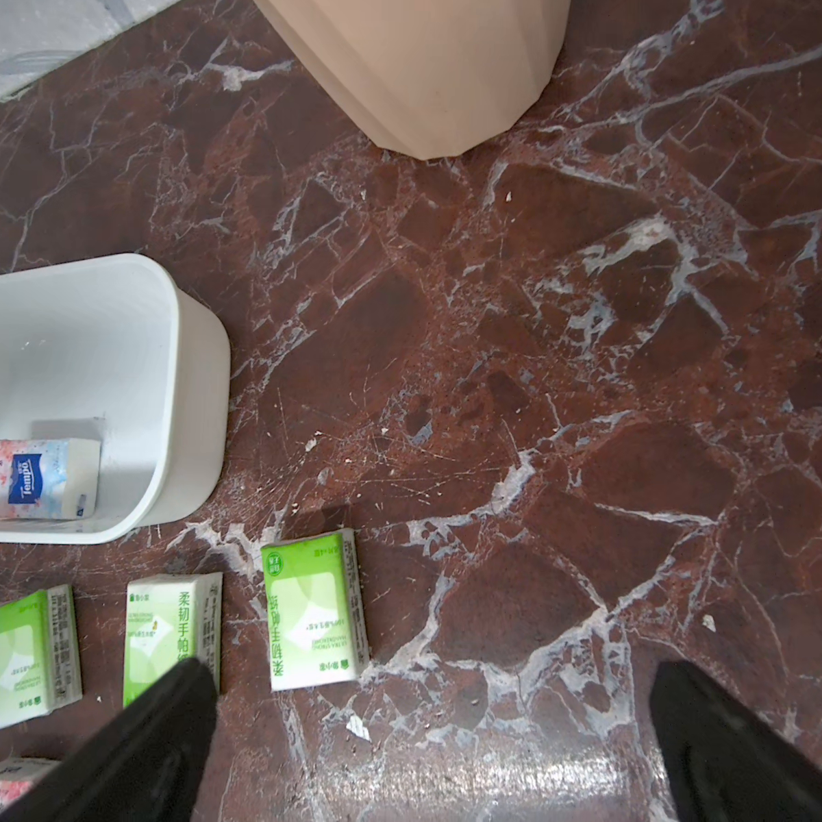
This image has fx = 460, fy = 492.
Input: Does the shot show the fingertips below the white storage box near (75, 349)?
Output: Yes.
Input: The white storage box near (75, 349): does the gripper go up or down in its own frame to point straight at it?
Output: It's down.
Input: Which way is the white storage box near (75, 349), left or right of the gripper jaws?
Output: I'd say left.
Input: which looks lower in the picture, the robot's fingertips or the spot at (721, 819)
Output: The spot at (721, 819) is lower in the picture.
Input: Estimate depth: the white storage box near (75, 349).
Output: Roughly 37.1 centimeters from the viewpoint.
